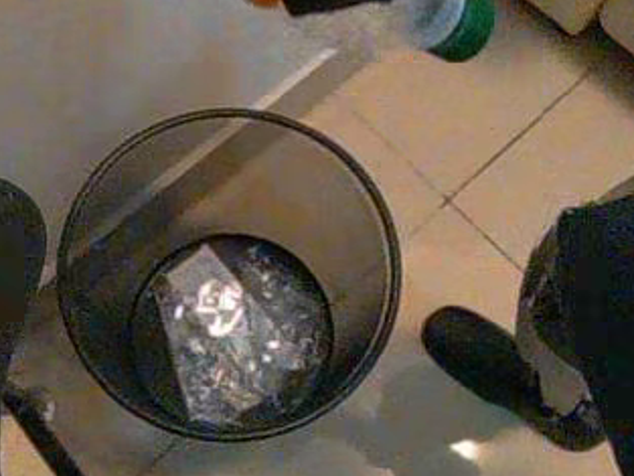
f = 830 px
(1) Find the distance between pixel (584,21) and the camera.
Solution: 94.3 cm
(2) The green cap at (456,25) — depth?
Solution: 29.3 cm
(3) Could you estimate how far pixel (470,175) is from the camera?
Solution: 91.3 cm
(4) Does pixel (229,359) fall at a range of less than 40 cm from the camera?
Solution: Nope
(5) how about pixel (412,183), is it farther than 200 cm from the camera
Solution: Nope
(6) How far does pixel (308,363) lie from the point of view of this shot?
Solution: 79.9 cm
